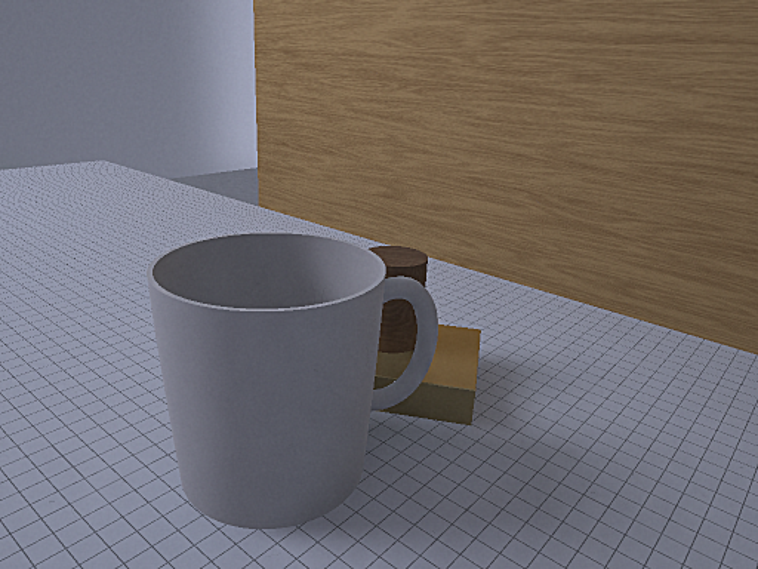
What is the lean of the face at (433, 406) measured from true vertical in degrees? 0°
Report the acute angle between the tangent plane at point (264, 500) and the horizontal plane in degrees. 86°
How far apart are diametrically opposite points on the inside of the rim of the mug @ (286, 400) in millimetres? 88 mm
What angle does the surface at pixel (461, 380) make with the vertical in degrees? 89°
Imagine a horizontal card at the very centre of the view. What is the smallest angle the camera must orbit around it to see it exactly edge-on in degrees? 21°
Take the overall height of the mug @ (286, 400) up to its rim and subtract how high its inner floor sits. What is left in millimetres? 87 mm
